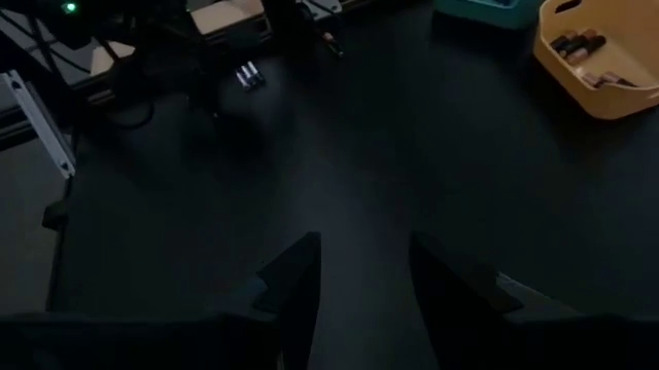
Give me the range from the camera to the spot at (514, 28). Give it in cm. Its depth is about 44 cm.
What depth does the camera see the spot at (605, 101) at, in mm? Approximately 338 mm.
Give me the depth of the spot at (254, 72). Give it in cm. Estimated at 49 cm.
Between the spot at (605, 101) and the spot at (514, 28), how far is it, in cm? About 16 cm, straight-line.
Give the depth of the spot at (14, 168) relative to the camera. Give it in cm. Approximately 51 cm.
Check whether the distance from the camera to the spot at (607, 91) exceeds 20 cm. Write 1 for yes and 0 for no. 1
